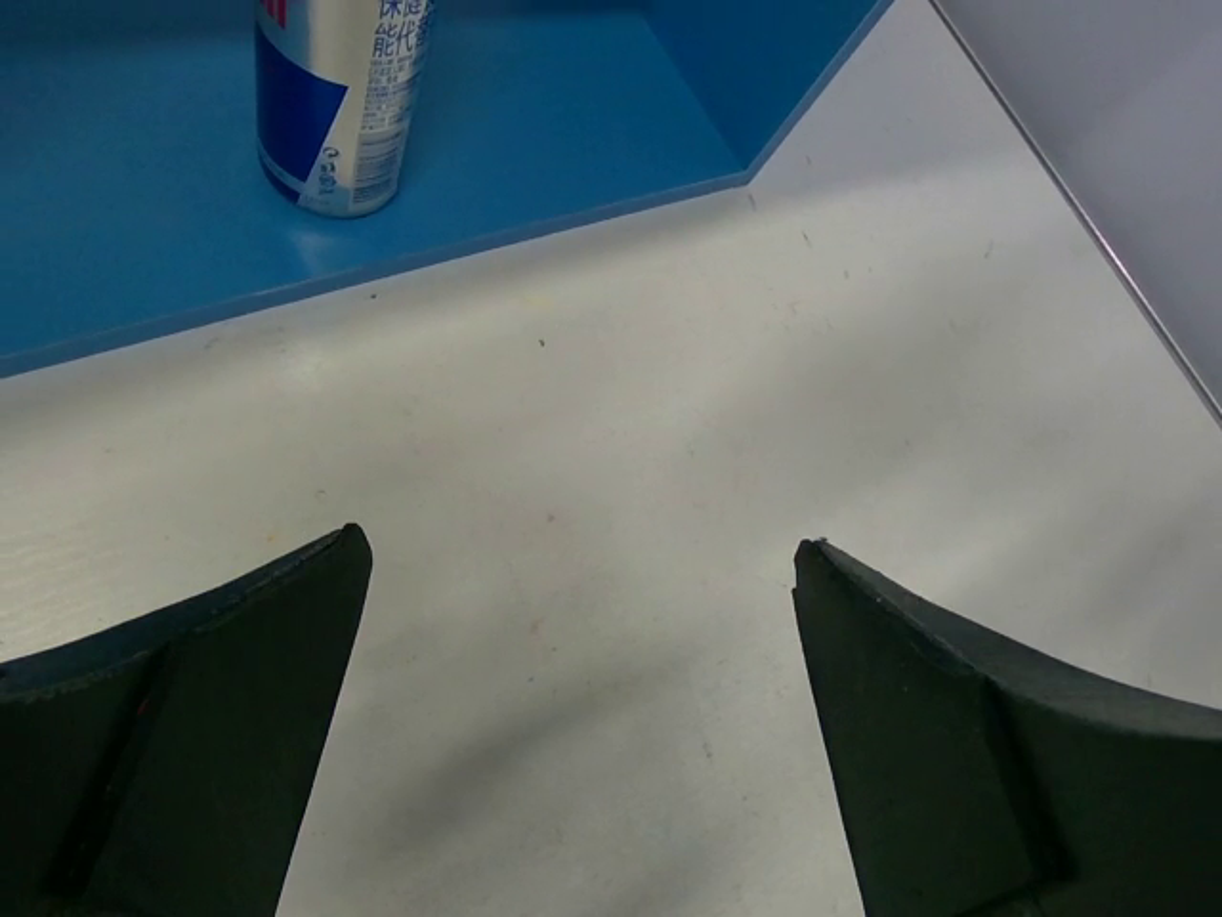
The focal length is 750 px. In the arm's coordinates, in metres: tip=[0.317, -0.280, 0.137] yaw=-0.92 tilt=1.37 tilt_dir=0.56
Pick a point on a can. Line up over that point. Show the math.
Can: at (337, 62)
Going straight down, the gripper lands at: (447, 665)
Gap right in the image: about -0.070 m
Gap up in the image: about 0.149 m
Image right, in the arm's axes = (cos(yaw), sin(yaw)) = (cos(-0.92), sin(-0.92)) = (0.606, -0.796)
Image up, in the arm's axes = (-sin(yaw), cos(yaw)) = (0.796, 0.606)
Move = gap right * image right + gap up * image up = -0.070 * (0.606, -0.796) + 0.149 * (0.796, 0.606) = (0.076, 0.146) m
New position = tip + move = (0.317, -0.280) + (0.076, 0.146) = (0.393, -0.134) m
Distance to move = sqrt(0.076^2 + 0.146^2) = 0.165 m
Lined up to begin with (within 0.02 m)? 0.165 >= 0.02, so no
